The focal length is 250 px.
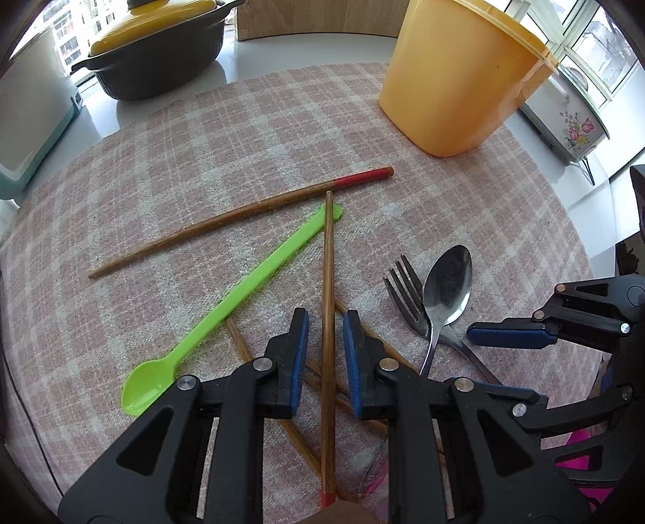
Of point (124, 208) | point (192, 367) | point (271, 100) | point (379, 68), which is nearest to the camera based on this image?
point (192, 367)

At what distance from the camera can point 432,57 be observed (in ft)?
0.390

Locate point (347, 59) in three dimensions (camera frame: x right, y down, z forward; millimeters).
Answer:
(30, -246, 240)

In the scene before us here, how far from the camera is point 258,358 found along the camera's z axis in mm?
80

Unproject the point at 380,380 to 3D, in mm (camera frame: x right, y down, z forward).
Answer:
(19, 41, 73)

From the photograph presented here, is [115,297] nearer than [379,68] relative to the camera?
Yes

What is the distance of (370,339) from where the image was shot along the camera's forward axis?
0.311ft

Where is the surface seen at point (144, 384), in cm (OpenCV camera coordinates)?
(-9.1, 6.6, 9.0)

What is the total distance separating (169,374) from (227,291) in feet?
0.183

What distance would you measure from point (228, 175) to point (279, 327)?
0.102 meters

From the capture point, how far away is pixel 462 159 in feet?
0.659

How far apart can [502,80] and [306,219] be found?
0.537ft

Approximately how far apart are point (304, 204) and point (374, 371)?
0.353 feet

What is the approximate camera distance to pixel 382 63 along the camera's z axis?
0.249m

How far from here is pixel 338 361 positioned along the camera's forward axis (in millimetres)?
123

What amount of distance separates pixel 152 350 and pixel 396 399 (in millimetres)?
124

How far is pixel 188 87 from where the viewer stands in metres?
0.181

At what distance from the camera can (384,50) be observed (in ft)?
0.923

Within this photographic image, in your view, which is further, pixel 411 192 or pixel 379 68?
pixel 379 68

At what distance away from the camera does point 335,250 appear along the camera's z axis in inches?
5.68

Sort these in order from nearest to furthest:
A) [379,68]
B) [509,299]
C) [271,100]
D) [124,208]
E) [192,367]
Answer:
[192,367]
[124,208]
[509,299]
[271,100]
[379,68]

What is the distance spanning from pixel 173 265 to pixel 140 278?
2.4cm

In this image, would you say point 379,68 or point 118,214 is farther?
point 379,68
